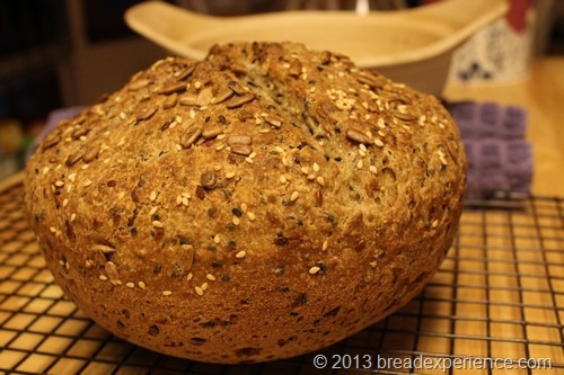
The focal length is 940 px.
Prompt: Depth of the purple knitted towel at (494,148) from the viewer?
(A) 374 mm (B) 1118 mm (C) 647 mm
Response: (C)

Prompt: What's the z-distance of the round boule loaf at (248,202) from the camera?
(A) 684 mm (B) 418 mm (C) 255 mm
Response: (B)

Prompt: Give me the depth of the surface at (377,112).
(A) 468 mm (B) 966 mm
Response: (A)

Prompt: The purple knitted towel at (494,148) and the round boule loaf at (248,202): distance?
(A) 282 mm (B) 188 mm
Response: (A)

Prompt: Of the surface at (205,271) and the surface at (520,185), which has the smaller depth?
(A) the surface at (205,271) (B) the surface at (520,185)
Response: (A)

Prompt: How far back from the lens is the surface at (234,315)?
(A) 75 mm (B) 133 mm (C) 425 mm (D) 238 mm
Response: (C)

